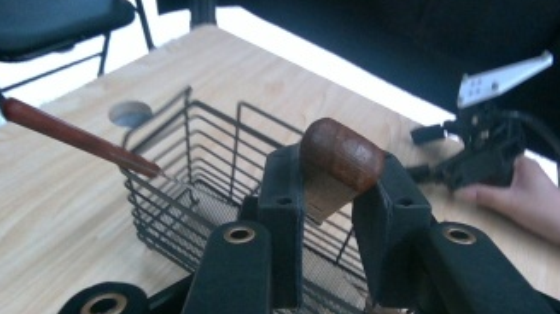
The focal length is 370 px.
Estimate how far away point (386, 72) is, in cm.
136.8
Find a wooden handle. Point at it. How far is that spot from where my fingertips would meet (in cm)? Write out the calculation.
Where the fingertips would meet: pixel (325, 190), depth: about 11.4 cm
Wooden handle: pixel (21, 113), depth: about 18.2 cm
Ahead = object depth - fingertip depth = 18.2 - 11.4 = 6.8 cm
Right of the fingertips: about -14.4 cm
Down from the fingertips: about -3.3 cm
Straight-line distance = sqrt(ahead^2 + right^2 + down^2) = sqrt(6.8^2 + (-14.4)^2 + (-3.3)^2) = 16.3 cm
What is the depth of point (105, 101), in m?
0.458
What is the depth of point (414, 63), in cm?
129.6
